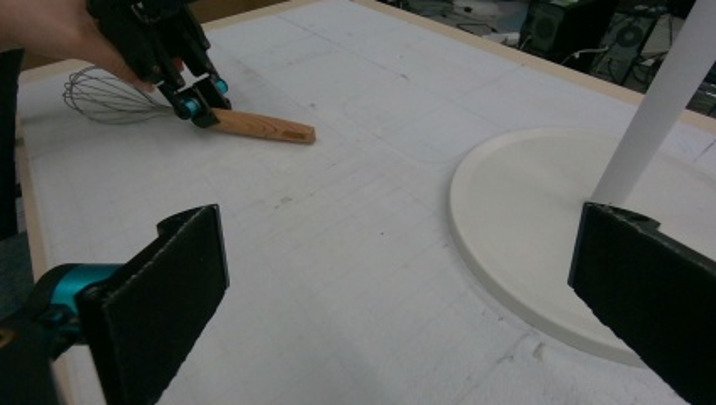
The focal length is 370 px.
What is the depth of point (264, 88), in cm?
42.6
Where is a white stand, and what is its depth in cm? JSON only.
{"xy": [526, 179], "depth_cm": 28.0}
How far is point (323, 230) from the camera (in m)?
0.27
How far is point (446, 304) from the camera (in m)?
0.22
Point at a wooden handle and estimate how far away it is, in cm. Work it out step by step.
Pixel: (240, 122)
Edges: (218, 119), (315, 135)
Apparent span = √((315 − 218)² + (135 − 119)²) = 98 px
Real span ≈ 9.6 cm
Depth = focal length × real span / apparent span = 370 × 9.6 / 98 = 36.2 cm
